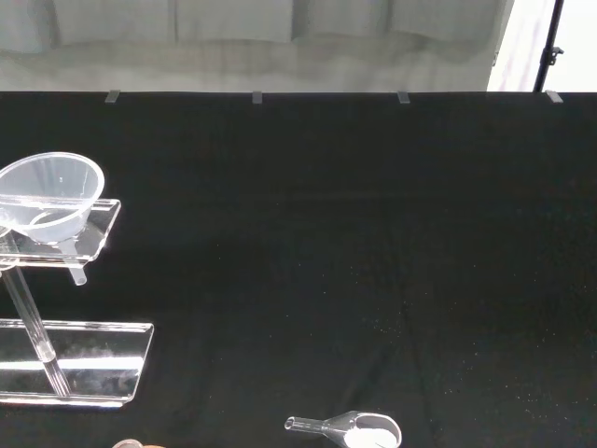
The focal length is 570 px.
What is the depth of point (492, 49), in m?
1.250
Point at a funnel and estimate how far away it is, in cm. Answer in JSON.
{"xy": [353, 429], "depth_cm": 51.9}
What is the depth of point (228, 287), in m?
0.676
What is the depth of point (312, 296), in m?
0.668
